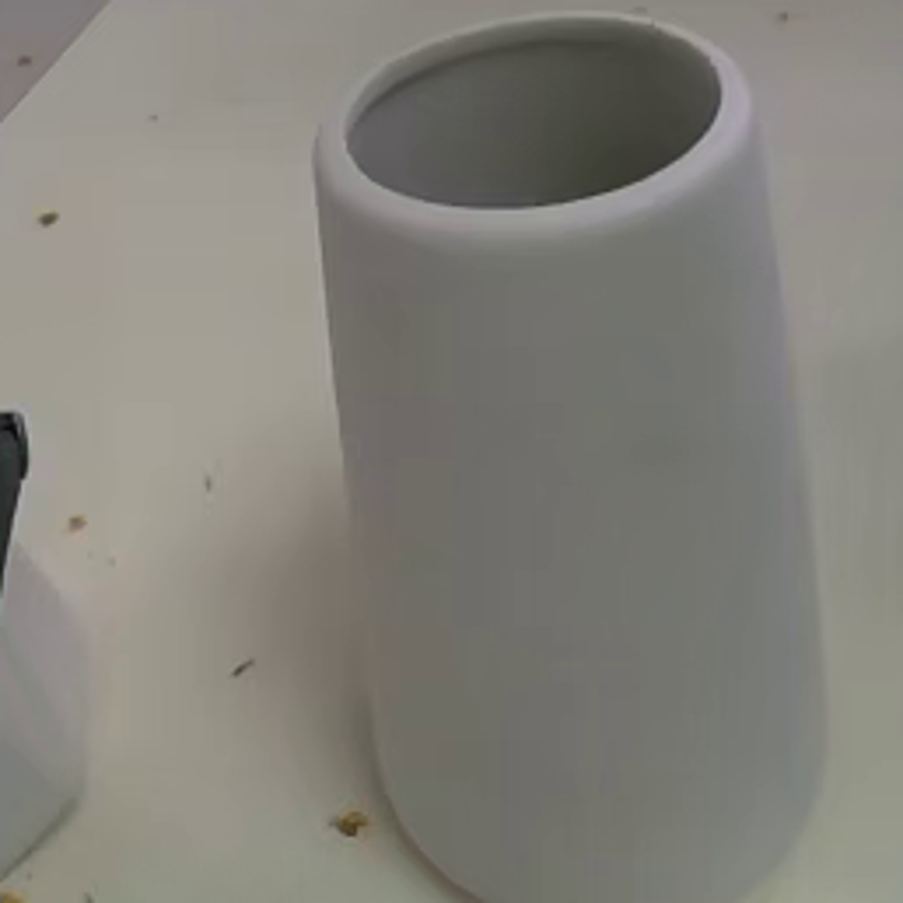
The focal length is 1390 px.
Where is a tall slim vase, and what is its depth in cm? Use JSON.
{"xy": [554, 295], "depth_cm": 15.8}
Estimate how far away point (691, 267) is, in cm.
16.2
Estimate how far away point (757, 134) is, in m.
0.17
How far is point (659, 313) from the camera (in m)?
0.16
